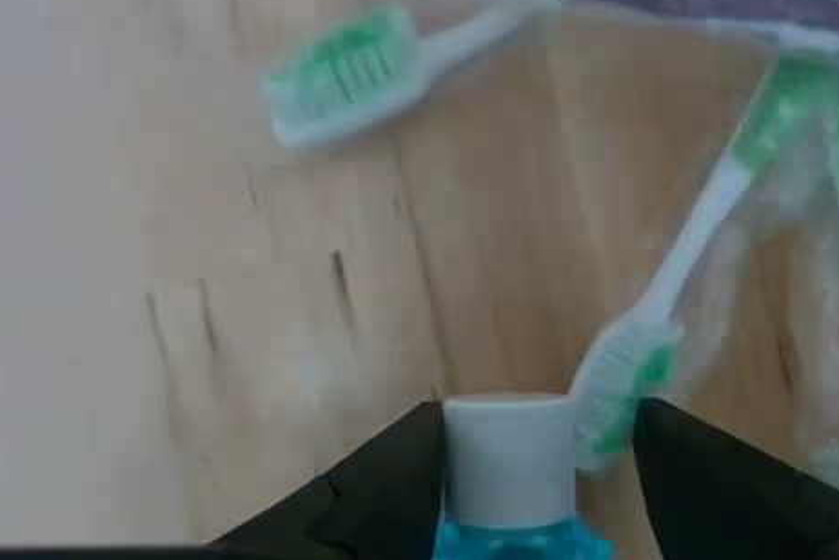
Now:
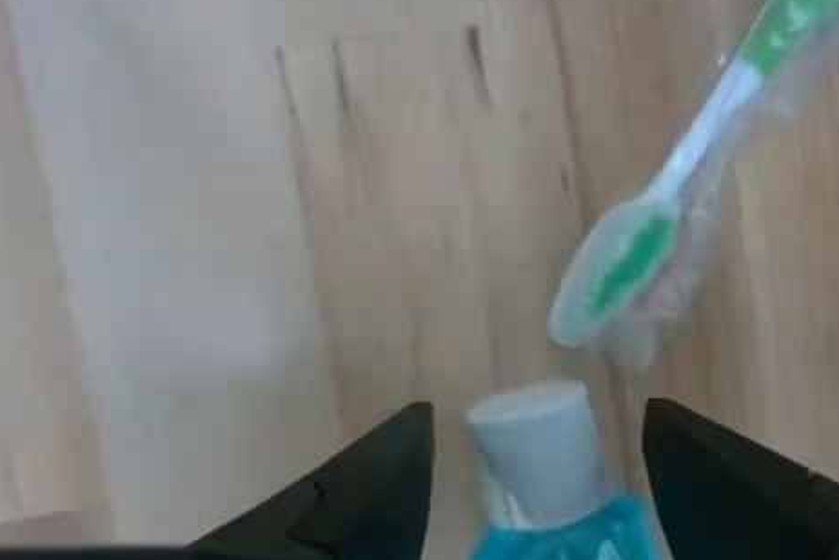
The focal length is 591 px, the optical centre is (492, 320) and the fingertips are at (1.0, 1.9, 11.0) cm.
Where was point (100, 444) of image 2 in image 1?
out of view
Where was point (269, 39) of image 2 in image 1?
[140, 286]
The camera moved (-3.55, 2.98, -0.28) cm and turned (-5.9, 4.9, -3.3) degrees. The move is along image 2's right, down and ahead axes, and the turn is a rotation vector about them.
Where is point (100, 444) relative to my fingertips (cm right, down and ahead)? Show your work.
In image 1: out of view, so can't triangulate
Estimated depth ≈ 10.8 cm
Right of the camera = (x - centre x) * depth / focal length = (100 - 492) * 10.8 / 591 = -7.2 cm
Down from the camera = (y - centre y) * depth / focal length = (444 - 320) * 10.8 / 591 = 2.3 cm
Offset = (right, down, depth) - fingertips = (-7.2, 2.3, 10.8) - (1.0, 1.9, 11.0) = (-8.2, 0.4, -0.2) cm
If I closed now, would that point be between the fingertips? no
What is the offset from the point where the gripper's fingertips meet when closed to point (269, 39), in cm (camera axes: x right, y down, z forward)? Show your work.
In image 1: (140, 286)
Lens distortion: small
With the camera's turn undone = (140, 286) rotated by (5.9, -4.9, 3.3) degrees = (67, 197)
Parallax in x = 67 - 269 = -202 px
Pixels from centre = 67 - 492 = -425 px
Depth = (focal length * move right - pixels from centre * move ahead) / parallax = (591 * (-3.55) - (-425) * (-0.28)) / (-202) = (-2098.05 - 119) / (-202) = -2217.05 / (-202) = 11.0 cm
Right of the camera = (x - centre x) * depth / focal length = (269 - 492) * 11.0 / 591 = -4.2 cm
Down from the camera = (y - centre y) * depth / focal length = (39 - 320) * 11.0 / 591 = -5.2 cm
Offset = (right, down, depth) - fingertips = (-4.2, -5.2, 11.0) - (1.0, 1.9, 11.0) = (-5.2, -7.1, 0.0) cm
If I closed now, would that point be between the fingertips? no
